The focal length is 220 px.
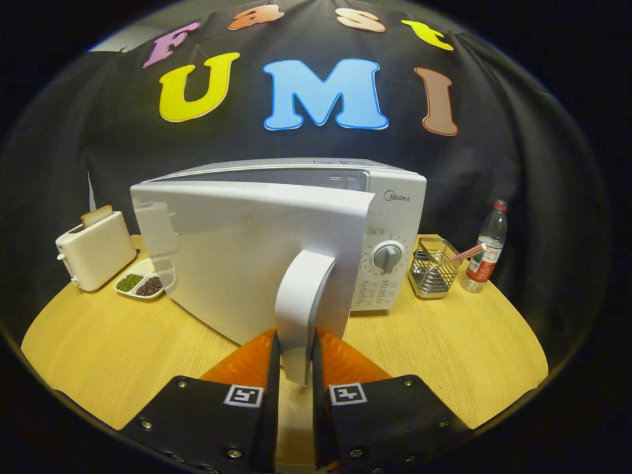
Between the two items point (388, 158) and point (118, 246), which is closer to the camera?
point (118, 246)

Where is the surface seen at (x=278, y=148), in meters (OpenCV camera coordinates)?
(-0.104, -0.295, 0.569)

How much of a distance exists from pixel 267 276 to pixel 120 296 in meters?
0.433

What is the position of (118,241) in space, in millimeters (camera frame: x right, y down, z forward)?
(-509, 6, 386)

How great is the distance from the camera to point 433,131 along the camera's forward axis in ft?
1.690

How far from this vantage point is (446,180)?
57.2cm

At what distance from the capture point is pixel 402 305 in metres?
0.327

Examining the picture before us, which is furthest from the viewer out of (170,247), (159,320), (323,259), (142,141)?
(142,141)

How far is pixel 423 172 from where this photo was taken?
1.900 feet

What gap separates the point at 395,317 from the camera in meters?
0.301

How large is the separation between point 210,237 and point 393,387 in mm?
160

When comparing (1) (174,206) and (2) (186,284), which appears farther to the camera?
(2) (186,284)

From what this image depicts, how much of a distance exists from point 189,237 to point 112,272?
45.0 centimetres

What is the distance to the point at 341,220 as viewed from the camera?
0.338ft

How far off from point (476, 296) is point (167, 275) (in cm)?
54.5

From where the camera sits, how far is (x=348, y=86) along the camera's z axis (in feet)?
1.537

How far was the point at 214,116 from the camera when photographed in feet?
1.665

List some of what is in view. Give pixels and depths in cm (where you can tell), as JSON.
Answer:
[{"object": "table", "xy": [99, 349]}, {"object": "microwave", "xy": [389, 197], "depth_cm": 22.3}, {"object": "door", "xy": [237, 263], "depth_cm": 14.9}, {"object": "toaster", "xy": [96, 250]}, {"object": "wire basket", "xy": [432, 266]}]
